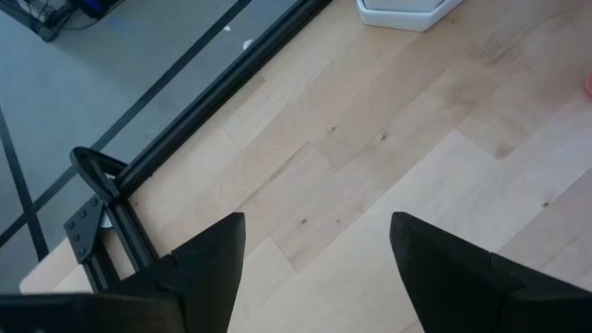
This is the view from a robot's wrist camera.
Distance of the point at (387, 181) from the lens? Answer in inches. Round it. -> 12 inches
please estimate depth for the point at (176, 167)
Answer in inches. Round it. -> 15 inches
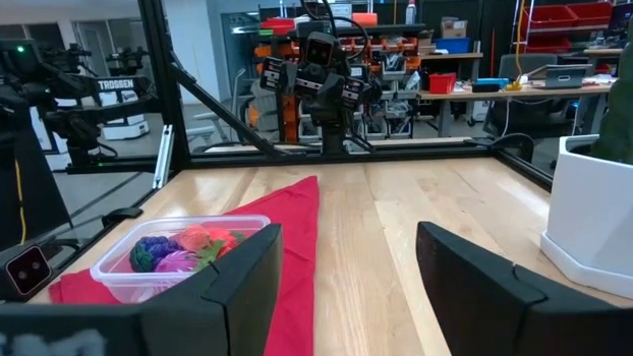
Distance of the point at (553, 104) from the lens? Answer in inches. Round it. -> 105 inches
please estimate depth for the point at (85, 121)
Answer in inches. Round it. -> 27 inches
